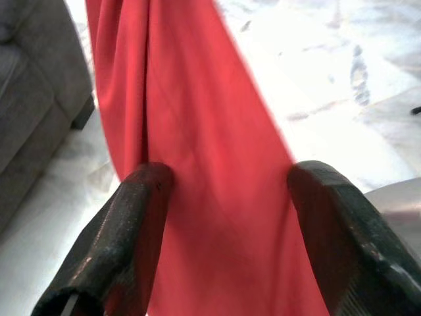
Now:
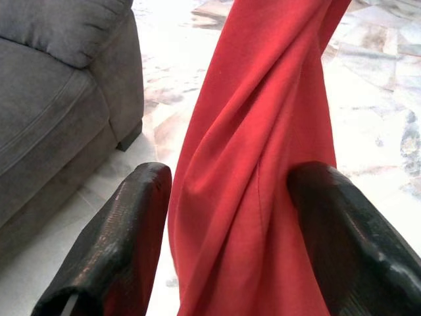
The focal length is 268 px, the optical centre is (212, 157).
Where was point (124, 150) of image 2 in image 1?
[81, 128]
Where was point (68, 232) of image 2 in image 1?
[40, 221]
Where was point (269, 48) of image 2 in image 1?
out of view
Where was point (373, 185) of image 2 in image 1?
[329, 120]
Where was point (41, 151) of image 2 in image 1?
out of view
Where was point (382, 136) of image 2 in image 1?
[333, 72]
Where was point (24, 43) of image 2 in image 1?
out of view
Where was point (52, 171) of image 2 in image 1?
[3, 161]
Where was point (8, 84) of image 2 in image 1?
out of view
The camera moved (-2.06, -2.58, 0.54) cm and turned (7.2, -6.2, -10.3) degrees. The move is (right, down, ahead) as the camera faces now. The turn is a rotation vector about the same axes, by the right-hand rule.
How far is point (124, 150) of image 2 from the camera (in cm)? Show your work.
In image 1: (81, 128)
Lens distortion: small
Without the rotation = (81, 128) rotated by (-7.2, 6.2, 10.3) degrees = (120, 143)
Disparity in y = 143 - 150 = -7 px, too small to triangulate
Estimated depth ≈ 100.6 cm
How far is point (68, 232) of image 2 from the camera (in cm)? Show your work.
In image 1: (40, 221)
Lens distortion: small
Without the rotation = (40, 221) rotated by (-7.2, 6.2, 10.3) degrees = (63, 224)
Disparity in y = 224 - 232 = -8 px, too small to triangulate
Estimated depth ≈ 83.8 cm
